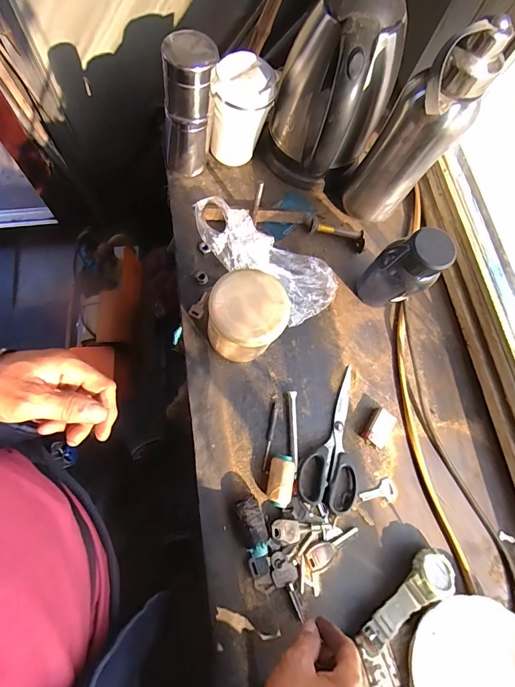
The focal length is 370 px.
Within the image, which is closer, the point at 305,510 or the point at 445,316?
the point at 305,510

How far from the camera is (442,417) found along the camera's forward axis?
0.52 meters

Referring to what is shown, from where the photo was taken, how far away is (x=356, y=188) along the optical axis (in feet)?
1.69

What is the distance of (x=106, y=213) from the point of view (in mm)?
1195

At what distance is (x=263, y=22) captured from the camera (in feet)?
1.87

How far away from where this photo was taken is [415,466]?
0.51m

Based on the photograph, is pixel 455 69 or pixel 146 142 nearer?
pixel 455 69

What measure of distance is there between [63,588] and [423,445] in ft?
1.38

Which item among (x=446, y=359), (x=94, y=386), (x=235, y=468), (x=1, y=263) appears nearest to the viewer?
(x=94, y=386)

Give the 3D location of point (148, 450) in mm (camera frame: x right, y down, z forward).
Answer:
(-321, 300, 1116)

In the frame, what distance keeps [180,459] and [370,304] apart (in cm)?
80.8

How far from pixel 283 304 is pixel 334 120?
20.3cm

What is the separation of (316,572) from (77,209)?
3.644 ft

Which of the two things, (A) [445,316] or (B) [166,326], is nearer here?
(A) [445,316]

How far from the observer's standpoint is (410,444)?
1.681 feet

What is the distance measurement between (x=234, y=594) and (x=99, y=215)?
3.511ft

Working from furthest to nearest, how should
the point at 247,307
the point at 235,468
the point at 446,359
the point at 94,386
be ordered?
the point at 446,359 > the point at 235,468 > the point at 247,307 > the point at 94,386

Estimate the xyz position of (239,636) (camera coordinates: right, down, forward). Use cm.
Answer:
(-2.2, 30.1, 43.5)

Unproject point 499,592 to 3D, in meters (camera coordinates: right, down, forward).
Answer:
(0.270, 0.275, 0.488)

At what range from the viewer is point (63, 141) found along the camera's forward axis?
0.89m

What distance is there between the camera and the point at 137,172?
41.94 inches

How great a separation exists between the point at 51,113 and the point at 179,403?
81.1 centimetres

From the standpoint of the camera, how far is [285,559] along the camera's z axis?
443mm
